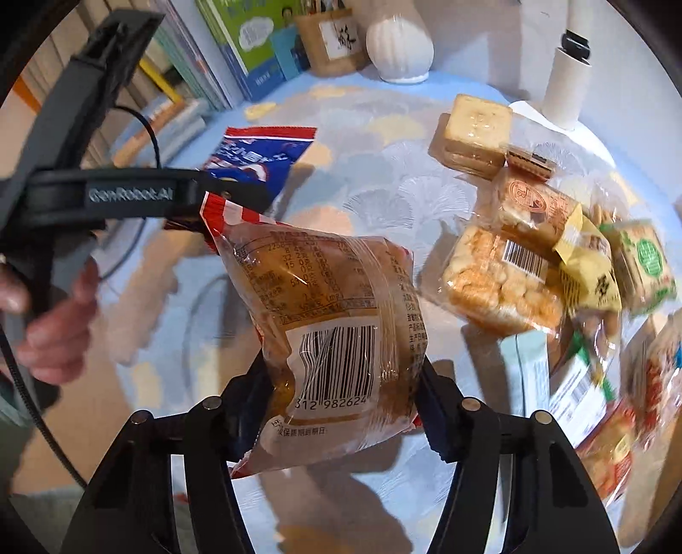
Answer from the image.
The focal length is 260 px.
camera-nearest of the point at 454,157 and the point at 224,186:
The point at 224,186.
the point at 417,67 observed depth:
254 mm.
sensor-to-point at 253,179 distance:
152 mm.
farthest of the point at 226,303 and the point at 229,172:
The point at 226,303.
